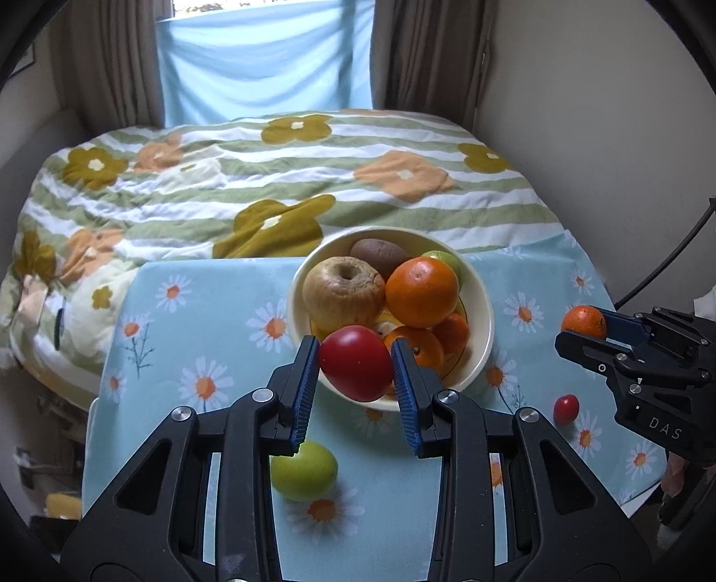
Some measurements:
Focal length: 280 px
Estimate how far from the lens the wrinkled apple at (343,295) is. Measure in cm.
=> 21.2 centimeters
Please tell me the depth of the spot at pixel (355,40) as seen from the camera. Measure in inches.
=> 39.7 inches
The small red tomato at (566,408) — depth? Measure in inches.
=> 7.6 inches
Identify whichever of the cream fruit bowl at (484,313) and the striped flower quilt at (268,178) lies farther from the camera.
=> the striped flower quilt
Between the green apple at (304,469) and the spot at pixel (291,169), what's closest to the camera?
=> the green apple at (304,469)
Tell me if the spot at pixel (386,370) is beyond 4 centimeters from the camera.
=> yes
